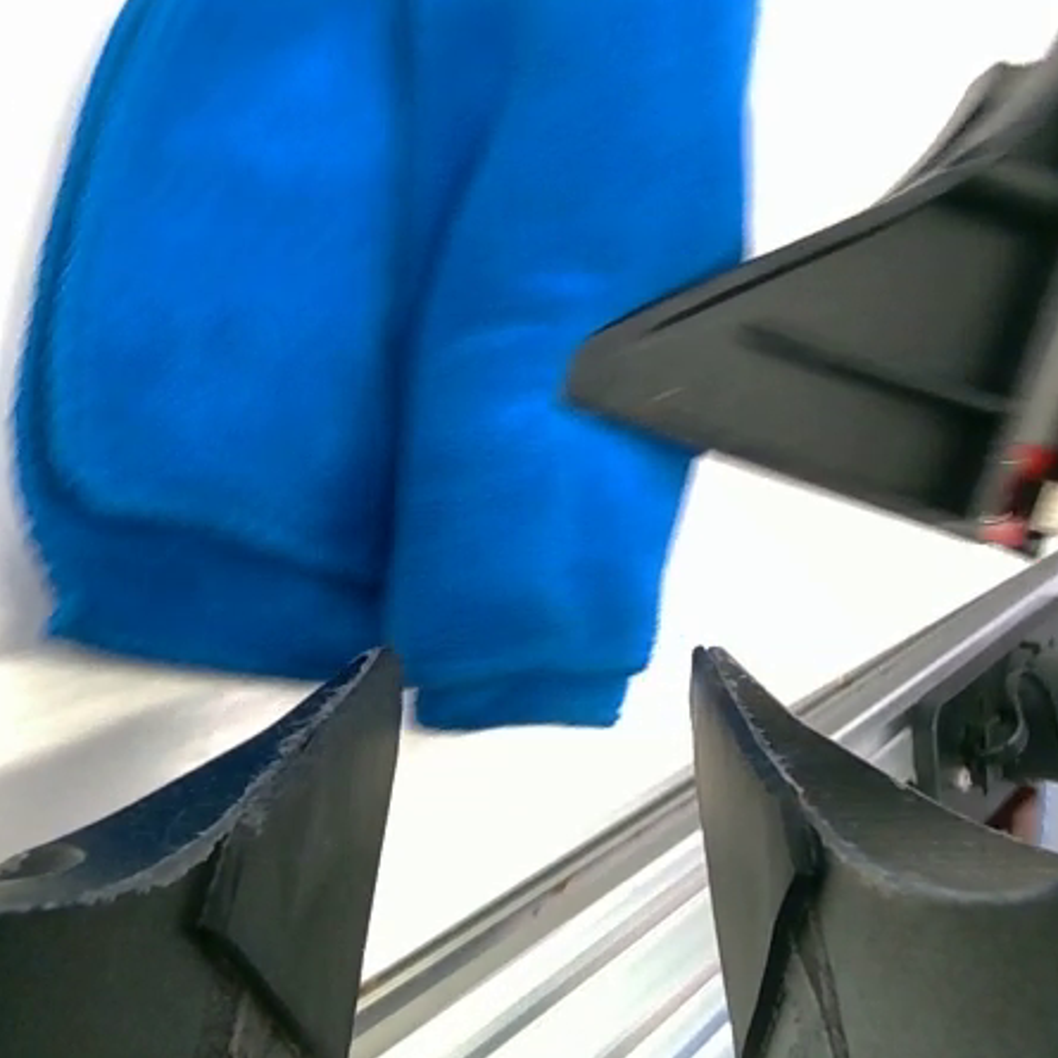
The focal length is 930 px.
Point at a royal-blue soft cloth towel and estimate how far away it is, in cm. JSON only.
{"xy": [381, 162], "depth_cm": 17.8}
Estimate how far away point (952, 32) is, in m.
0.407
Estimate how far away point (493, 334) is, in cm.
16.9
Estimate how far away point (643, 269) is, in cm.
16.7
